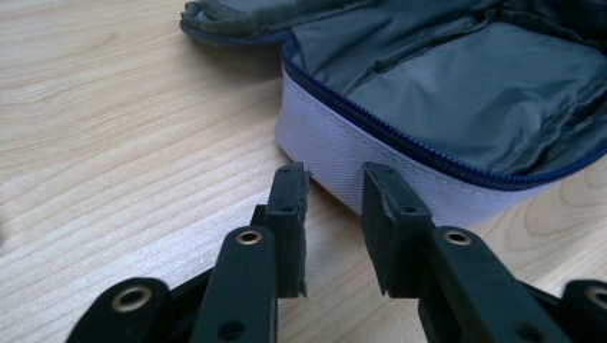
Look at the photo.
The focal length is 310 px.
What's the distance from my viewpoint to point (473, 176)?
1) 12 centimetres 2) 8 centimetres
2)
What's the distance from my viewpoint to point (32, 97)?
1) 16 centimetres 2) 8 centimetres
1)
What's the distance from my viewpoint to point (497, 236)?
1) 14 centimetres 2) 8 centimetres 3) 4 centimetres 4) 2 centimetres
1)
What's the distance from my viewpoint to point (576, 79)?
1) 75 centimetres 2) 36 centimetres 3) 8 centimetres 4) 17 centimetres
4)
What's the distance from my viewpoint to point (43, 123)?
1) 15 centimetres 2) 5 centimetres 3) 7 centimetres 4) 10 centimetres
1)
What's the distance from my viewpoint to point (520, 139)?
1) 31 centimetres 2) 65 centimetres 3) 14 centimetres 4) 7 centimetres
3)
